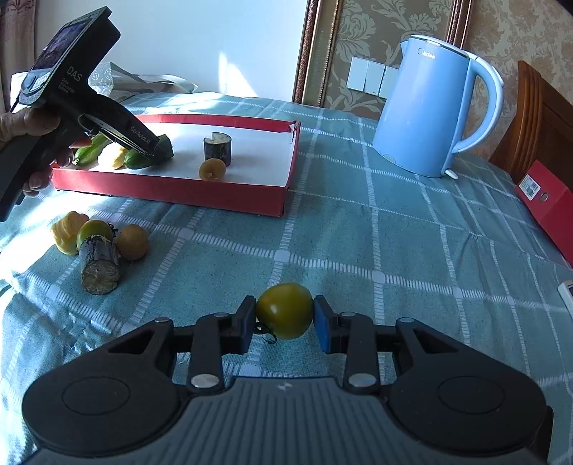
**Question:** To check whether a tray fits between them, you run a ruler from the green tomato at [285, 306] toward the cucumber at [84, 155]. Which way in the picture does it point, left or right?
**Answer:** left

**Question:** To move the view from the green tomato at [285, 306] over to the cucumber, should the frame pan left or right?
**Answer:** left

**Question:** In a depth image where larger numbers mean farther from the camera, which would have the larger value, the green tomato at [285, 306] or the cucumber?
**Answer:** the cucumber

